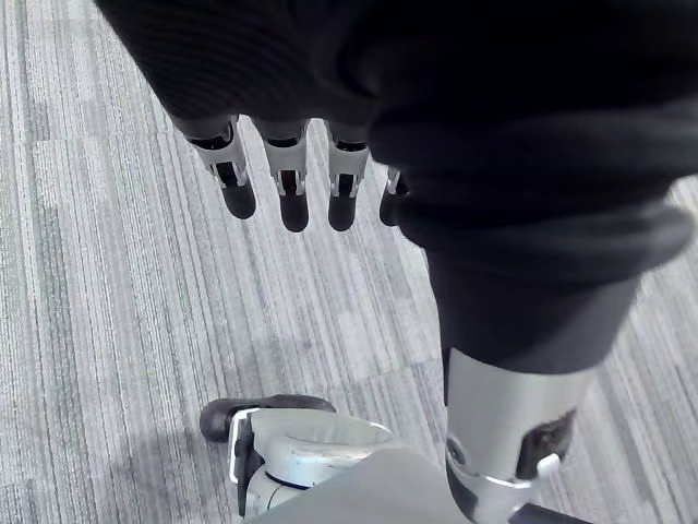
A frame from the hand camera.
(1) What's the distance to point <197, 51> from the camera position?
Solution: 7.4cm, roughly.
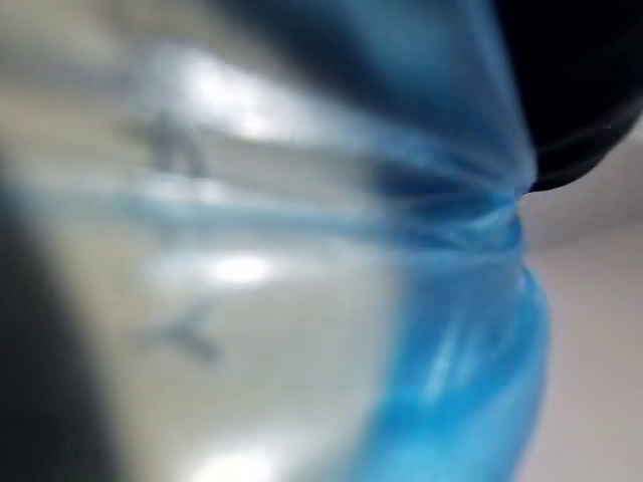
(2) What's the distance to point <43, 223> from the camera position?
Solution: 12.5cm, roughly.
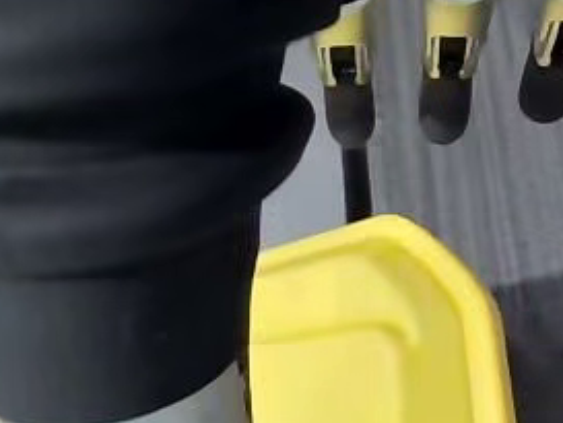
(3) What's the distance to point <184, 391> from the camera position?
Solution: 6.1cm, roughly.
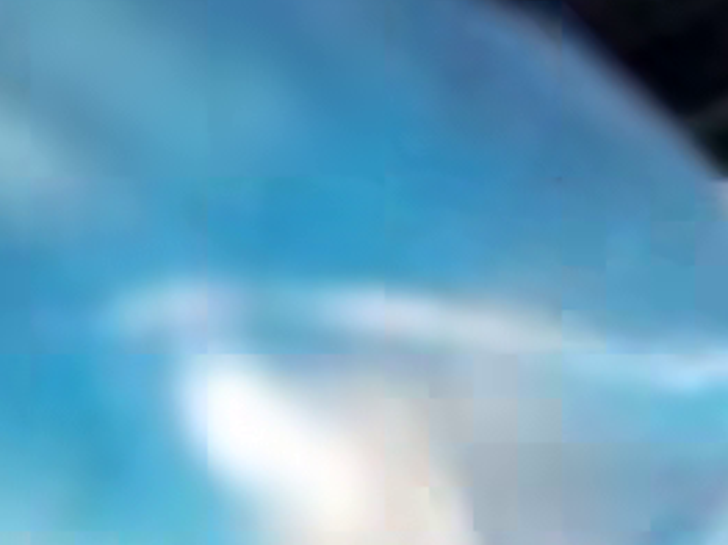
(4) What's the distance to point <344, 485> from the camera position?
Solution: 7.6cm, roughly.
